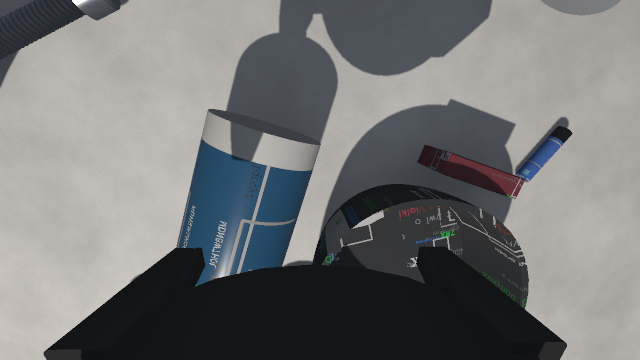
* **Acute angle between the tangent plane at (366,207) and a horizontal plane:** 87 degrees
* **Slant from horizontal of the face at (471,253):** 79 degrees
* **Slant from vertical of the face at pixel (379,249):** 90 degrees
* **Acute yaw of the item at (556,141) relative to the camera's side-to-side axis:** 53 degrees
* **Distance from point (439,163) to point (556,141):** 98 mm
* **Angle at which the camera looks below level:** 75 degrees
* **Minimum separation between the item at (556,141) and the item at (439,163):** 21 mm
